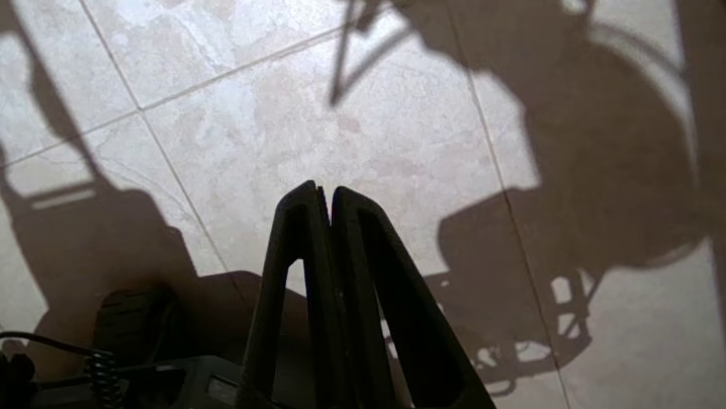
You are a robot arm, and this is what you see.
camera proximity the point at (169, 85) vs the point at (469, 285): The point at (169, 85)
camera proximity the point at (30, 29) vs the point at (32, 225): The point at (30, 29)
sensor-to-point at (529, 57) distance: 612 millimetres
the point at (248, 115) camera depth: 635 millimetres
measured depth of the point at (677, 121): 642 millimetres
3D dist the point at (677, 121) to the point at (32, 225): 664 millimetres
